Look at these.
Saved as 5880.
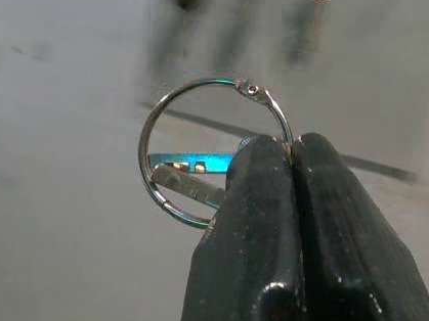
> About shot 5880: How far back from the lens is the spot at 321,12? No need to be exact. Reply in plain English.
Close to 0.36 m.
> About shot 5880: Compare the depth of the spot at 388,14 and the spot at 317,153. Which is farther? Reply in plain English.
The spot at 388,14, it's more distant.
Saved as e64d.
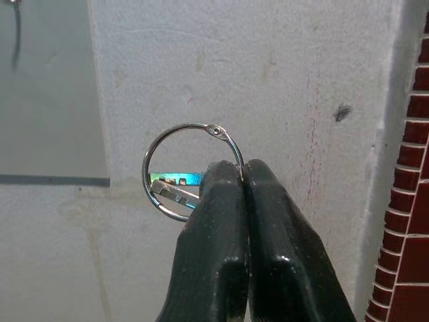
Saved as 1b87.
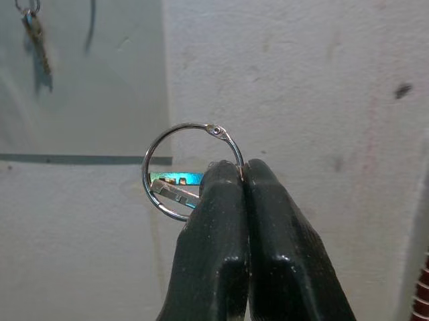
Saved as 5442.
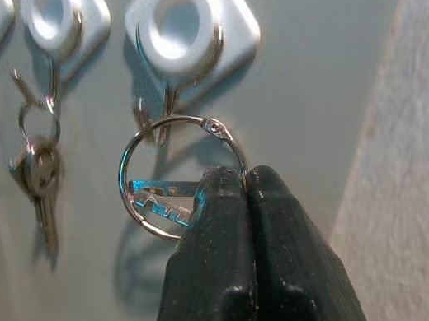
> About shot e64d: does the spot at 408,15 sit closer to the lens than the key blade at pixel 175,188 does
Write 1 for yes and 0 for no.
0
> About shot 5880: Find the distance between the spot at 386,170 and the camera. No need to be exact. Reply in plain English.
Depth: 0.39 m.
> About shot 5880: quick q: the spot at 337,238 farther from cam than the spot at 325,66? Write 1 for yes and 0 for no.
0
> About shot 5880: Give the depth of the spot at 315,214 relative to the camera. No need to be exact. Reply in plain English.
0.07 m from the camera.
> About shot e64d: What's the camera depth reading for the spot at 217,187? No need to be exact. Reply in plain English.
I'd estimate 0.08 m.
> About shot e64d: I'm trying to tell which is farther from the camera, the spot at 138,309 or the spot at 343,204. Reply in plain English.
The spot at 138,309 lies farther out.
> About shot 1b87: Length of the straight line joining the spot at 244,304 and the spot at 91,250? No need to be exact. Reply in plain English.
The distance is about 0.34 m.
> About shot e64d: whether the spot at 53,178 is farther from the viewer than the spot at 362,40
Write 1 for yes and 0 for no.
1
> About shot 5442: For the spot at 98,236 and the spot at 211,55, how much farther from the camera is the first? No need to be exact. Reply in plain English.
About 0.04 m further away.
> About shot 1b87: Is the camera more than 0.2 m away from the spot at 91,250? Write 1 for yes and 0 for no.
1
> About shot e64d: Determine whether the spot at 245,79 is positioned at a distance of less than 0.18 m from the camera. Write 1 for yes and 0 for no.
0
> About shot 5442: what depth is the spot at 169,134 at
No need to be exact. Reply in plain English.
It's 0.12 m away.
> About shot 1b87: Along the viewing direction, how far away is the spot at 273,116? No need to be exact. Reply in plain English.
About 0.27 m.
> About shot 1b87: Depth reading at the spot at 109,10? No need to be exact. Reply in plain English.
About 0.25 m.
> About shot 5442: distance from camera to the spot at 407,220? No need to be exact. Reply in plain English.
0.09 m.
